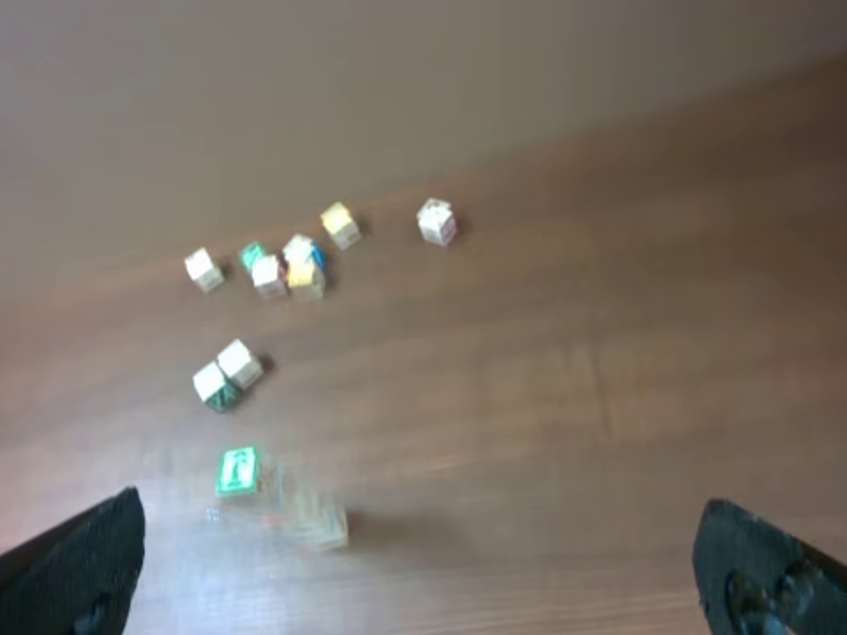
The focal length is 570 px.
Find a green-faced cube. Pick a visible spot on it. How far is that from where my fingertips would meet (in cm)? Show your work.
Where the fingertips would meet: at (418, 526), depth: about 9.5 cm
Green-faced cube: at (219, 394), depth: about 59.8 cm
Forward = object depth - fingertip depth = 59.8 - 9.5 = 50.3 cm
Right of the fingertips: about -20.9 cm
Down from the fingertips: about 4.7 cm
Distance = sqrt(forward^2 + right^2 + down^2) = sqrt(50.3^2 + (-20.9)^2 + 4.7^2) = 54.7 cm
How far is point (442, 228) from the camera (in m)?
0.638
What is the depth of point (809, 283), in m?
0.497
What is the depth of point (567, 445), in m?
0.478
